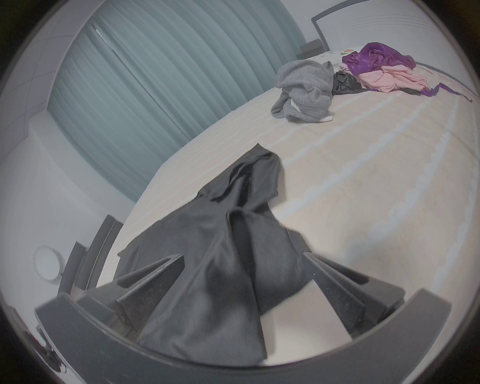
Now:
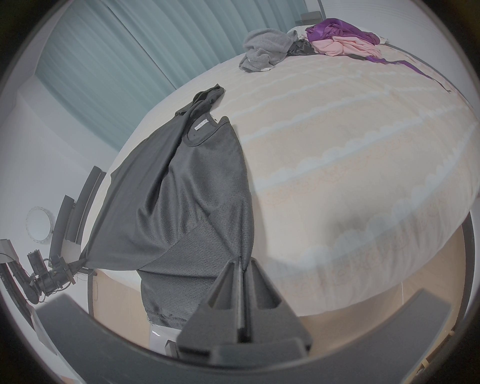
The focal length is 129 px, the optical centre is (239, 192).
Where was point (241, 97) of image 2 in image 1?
[333, 186]
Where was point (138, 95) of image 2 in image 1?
[149, 145]
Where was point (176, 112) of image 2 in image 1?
[199, 191]
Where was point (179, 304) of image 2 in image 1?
out of view
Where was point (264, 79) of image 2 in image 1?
[346, 143]
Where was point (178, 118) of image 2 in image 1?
[204, 203]
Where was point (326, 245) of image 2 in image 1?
out of view
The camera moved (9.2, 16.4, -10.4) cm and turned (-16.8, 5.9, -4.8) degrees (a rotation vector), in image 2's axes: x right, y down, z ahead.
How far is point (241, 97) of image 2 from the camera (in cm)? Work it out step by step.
In image 1: (333, 186)
Lens distortion: too large to triangulate
Depth by eye ≈ 23.6 cm
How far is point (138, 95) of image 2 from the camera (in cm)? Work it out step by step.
In image 1: (149, 145)
Lens distortion: too large to triangulate
Depth by eye ≈ 111.1 cm
